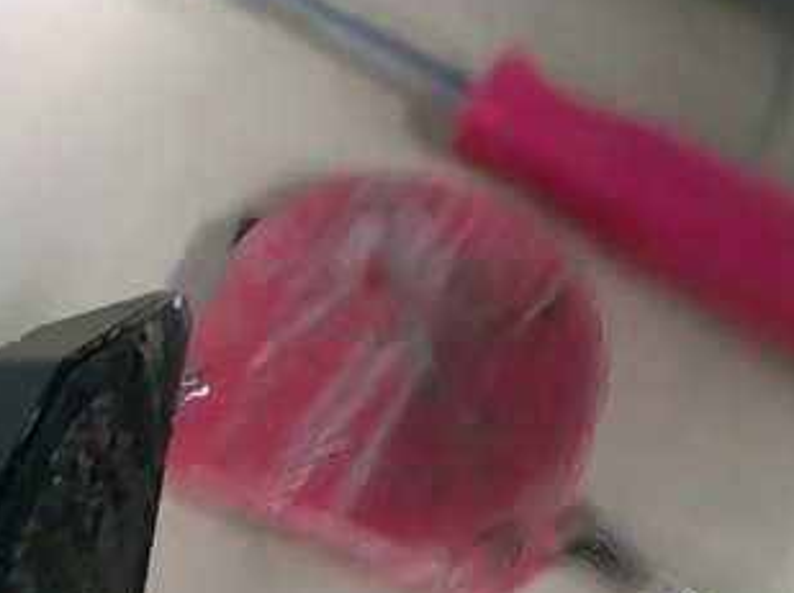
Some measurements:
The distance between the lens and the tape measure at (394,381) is 136 millimetres.
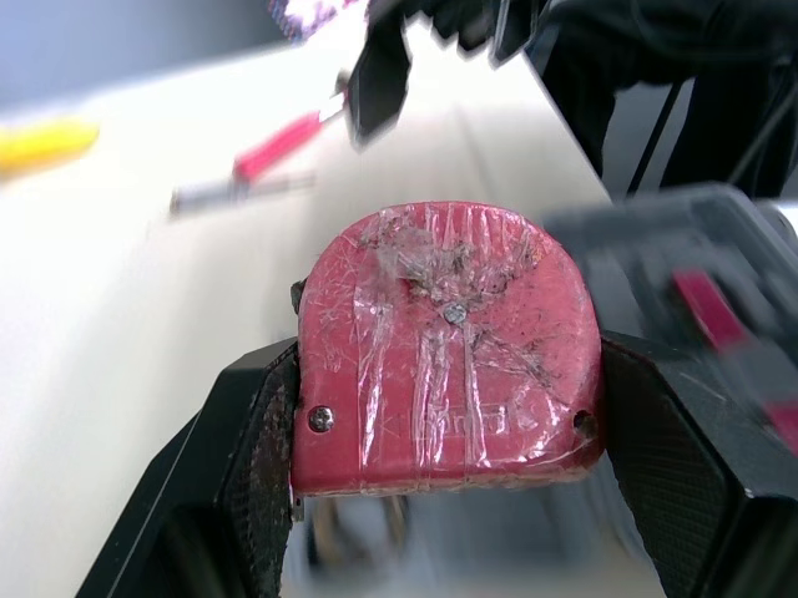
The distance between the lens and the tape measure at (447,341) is 89 millimetres.
